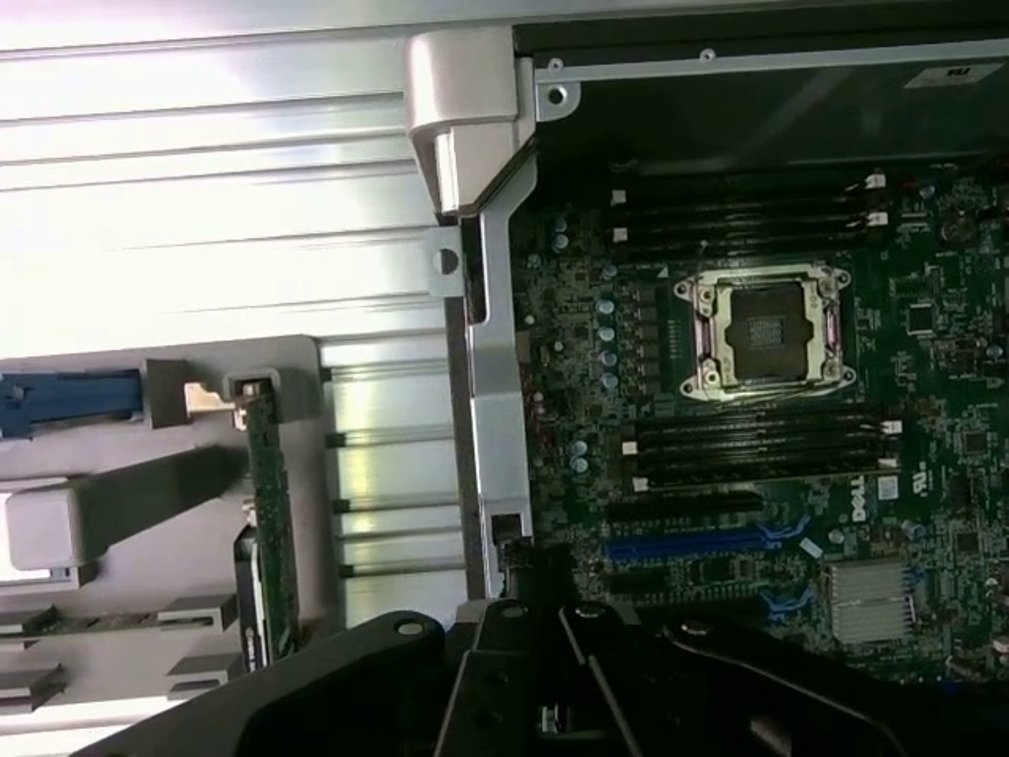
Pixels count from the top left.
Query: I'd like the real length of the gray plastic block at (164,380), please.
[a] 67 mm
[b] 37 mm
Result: [b]
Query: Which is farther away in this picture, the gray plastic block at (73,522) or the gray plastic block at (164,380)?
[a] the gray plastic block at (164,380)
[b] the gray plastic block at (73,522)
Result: [a]
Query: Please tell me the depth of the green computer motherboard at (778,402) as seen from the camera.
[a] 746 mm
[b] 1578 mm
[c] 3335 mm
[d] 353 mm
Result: [d]
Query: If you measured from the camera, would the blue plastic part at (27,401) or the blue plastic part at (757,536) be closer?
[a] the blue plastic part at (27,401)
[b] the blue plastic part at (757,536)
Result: [a]
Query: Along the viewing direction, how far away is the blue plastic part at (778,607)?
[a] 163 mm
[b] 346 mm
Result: [b]
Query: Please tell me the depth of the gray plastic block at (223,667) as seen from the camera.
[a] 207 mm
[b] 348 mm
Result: [b]
